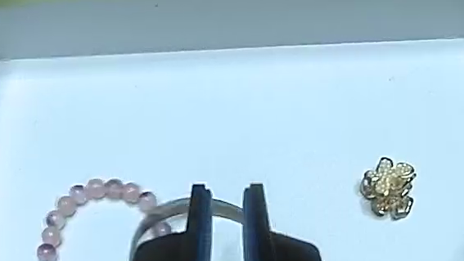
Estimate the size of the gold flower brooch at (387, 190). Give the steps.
Actual span ≈ 2.3 cm
Edge pixels: (380, 217), (395, 162)
Span in the image = √((395 − 380)² + (217 − 162)²) = 57 px
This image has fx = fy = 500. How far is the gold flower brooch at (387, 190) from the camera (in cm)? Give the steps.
Depth = focal length × actual span ÷ span in the image = 500 × 2.3 ÷ 57 = 20.2 cm
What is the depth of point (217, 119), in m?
0.229
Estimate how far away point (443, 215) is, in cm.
19.5
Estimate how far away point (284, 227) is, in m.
0.194
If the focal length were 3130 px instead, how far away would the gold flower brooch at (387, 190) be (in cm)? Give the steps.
Depth = focal length × actual span ÷ span in the image = 3130 × 2.3 ÷ 57 = 126.3 cm
